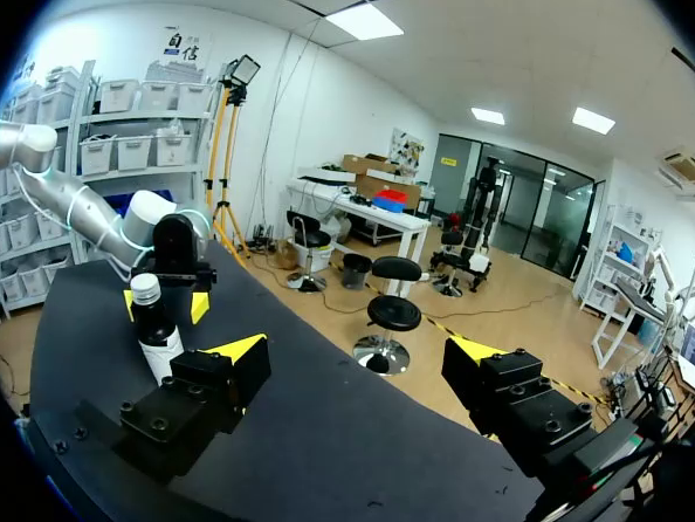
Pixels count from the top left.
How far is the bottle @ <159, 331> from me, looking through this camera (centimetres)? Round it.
Depth: 23 centimetres.

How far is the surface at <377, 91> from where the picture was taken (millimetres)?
Looks like 2899 millimetres.

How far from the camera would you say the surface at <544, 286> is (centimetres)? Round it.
It's roughly 286 centimetres from the lens.

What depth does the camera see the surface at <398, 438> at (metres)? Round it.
Estimated at 0.29 metres.

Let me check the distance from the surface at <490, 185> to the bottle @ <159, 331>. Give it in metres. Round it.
approx 2.82 metres

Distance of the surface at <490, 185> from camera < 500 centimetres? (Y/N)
Y

